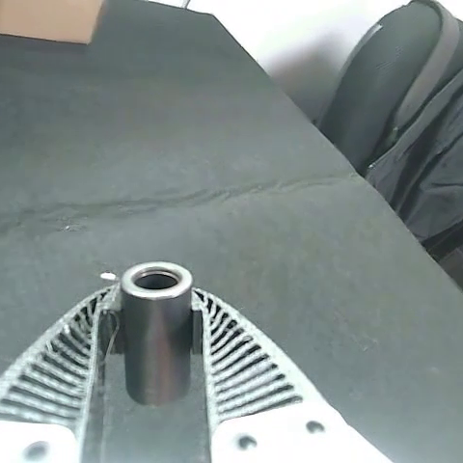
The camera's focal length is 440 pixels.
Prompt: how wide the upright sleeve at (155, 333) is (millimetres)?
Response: 21 millimetres.

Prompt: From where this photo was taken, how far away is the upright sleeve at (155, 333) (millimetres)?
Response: 118 millimetres.

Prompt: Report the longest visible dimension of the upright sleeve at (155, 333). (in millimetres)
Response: 41 millimetres.

